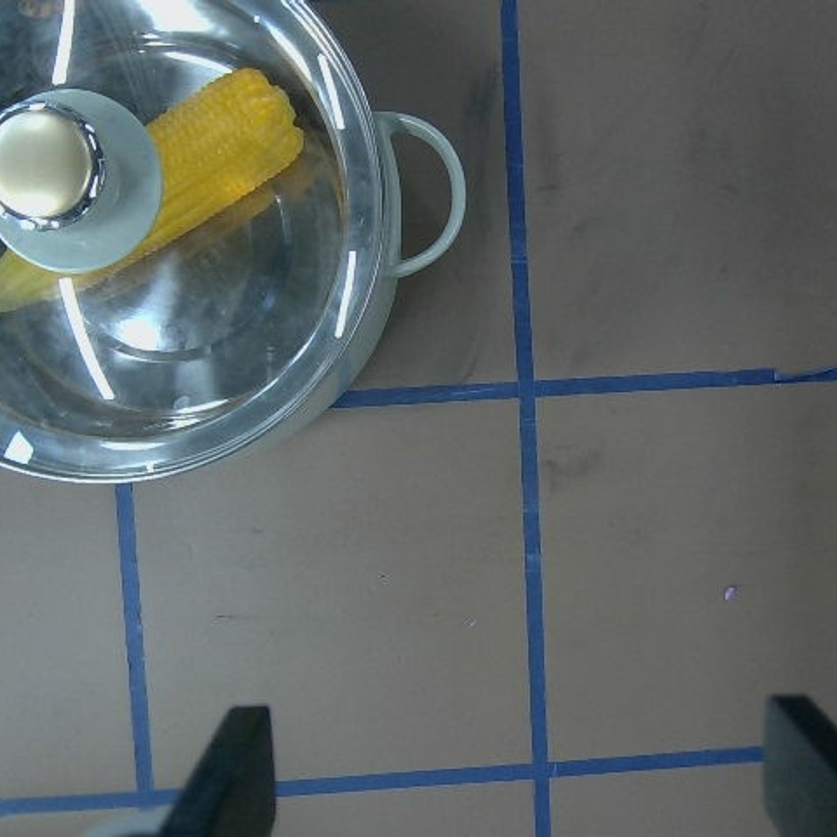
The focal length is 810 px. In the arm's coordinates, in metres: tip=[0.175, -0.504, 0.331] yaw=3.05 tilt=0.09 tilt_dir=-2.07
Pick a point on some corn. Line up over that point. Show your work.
Corn: pixel (229, 138)
Going straight down, the gripper lands at: (455, 507)
Gap right in the picture ≈ -0.110 m
Gap up in the picture ≈ 0.192 m
Picture right, in the arm's axes = (cos(yaw), sin(yaw)) = (cos(3.05), sin(3.05)) = (-0.996, 0.091)
Picture up, in the arm's axes = (-sin(yaw), cos(yaw)) = (-0.091, -0.996)
Move = gap right × picture right + gap up × picture up = -0.110 × (-0.996, 0.091) + 0.192 × (-0.091, -0.996) = (0.092, -0.201) m
Target = tip + move = (0.175, -0.504) + (0.092, -0.201) = (0.267, -0.705) m
Distance to move = √(0.092² + (-0.201)²) = 0.221 m
Lined up before moving (within 0.02 m)? 0.221 ≥ 0.02, so no
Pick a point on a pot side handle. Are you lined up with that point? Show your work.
Pot side handle: pixel (391, 122)
Going straight down, the gripper lands at: (455, 507)
Gap right in the picture ≈ -0.031 m
Gap up in the picture ≈ 0.189 m
Picture right, in the arm's axes = (cos(yaw), sin(yaw)) = (cos(3.05), sin(3.05)) = (-0.996, 0.091)
Picture up, in the arm's axes = (-sin(yaw), cos(yaw)) = (-0.091, -0.996)
Move = gap right × picture right + gap up × picture up = -0.031 × (-0.996, 0.091) + 0.189 × (-0.091, -0.996) = (0.014, -0.191) m
Target = tip + move = (0.175, -0.504) + (0.014, -0.191) = (0.189, -0.695) m
Distance to move = √(0.014² + (-0.191)²) = 0.192 m
Lined up (within 0.02 m)? 0.192 ≥ 0.02, so no
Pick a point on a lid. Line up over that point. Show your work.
Lid: pixel (194, 306)
Going straight down, the gripper lands at: (455, 507)
Gap right in the picture ≈ -0.137 m
Gap up in the picture ≈ 0.116 m
Picture right, in the arm's axes = (cos(yaw), sin(yaw)) = (cos(3.05), sin(3.05)) = (-0.996, 0.091)
Picture up, in the arm's axes = (-sin(yaw), cos(yaw)) = (-0.091, -0.996)
Move = gap right × picture right + gap up × picture up = -0.137 × (-0.996, 0.091) + 0.116 × (-0.091, -0.996) = (0.126, -0.128) m
Target = tip + move = (0.175, -0.504) + (0.126, -0.128) = (0.301, -0.632) m
Distance to move = √(0.126² + (-0.128)²) = 0.180 m
Lined up before moving (within 0.02 m)? 0.180 ≥ 0.02, so no
